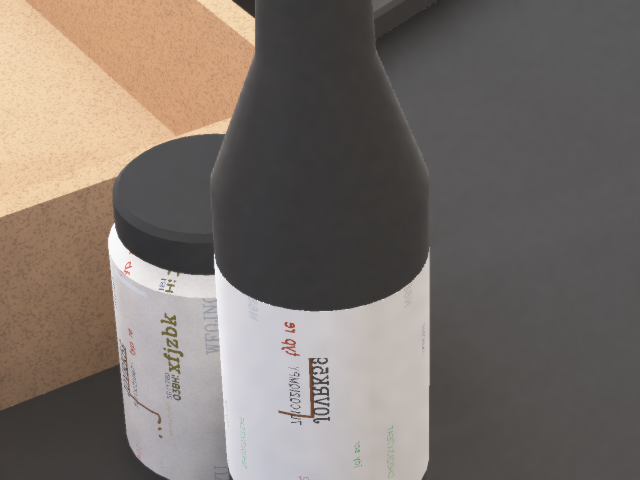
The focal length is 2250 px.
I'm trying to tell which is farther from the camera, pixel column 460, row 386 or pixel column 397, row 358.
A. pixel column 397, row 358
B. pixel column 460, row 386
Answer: B
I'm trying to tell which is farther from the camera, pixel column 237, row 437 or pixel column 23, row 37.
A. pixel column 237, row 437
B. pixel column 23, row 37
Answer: B
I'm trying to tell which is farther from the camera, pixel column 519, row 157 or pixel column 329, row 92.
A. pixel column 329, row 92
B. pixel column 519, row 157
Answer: B
